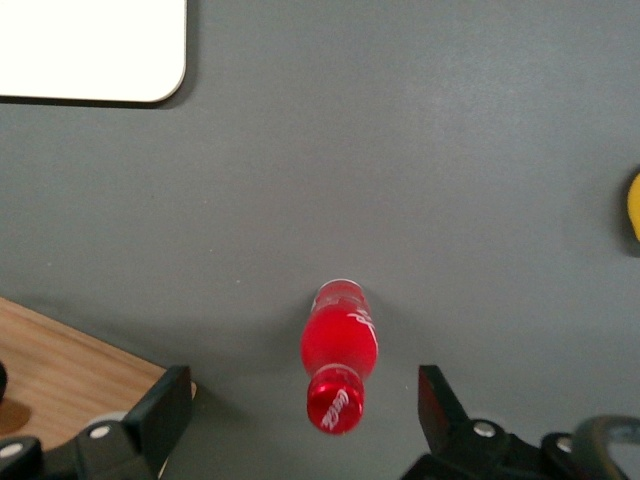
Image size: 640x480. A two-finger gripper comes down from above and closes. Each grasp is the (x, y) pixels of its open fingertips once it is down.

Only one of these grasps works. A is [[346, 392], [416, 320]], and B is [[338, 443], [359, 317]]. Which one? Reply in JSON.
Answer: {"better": "B", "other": "finger_hits_object"}

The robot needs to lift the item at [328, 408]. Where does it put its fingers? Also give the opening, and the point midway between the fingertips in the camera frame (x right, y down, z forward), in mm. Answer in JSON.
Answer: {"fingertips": [[289, 379], [381, 380]], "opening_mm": 50, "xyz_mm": [6, 75, 207]}

